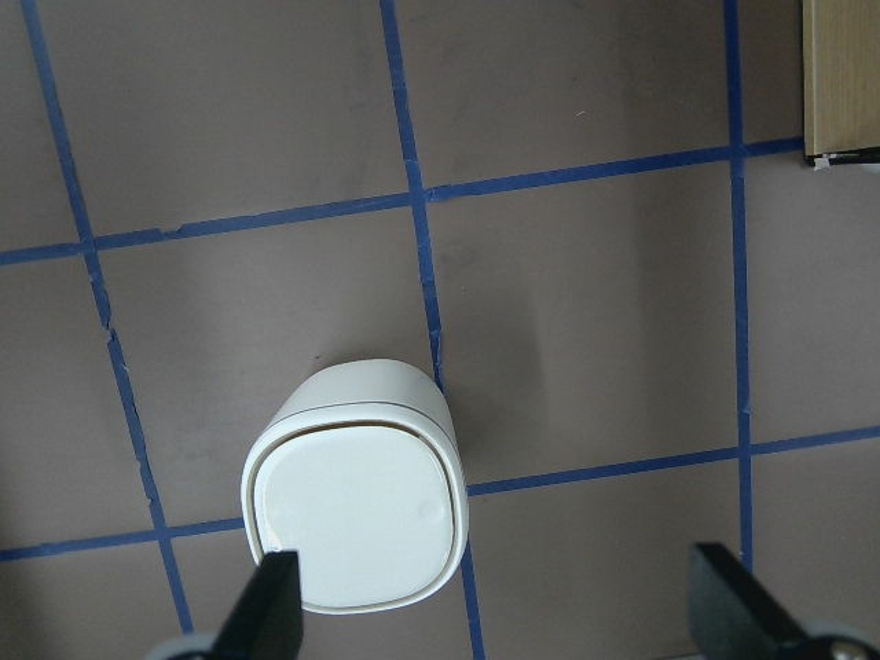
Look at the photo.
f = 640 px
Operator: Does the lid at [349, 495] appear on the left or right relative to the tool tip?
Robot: left
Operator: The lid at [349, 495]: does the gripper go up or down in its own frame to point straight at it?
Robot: down
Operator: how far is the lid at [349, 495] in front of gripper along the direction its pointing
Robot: 0.206 metres
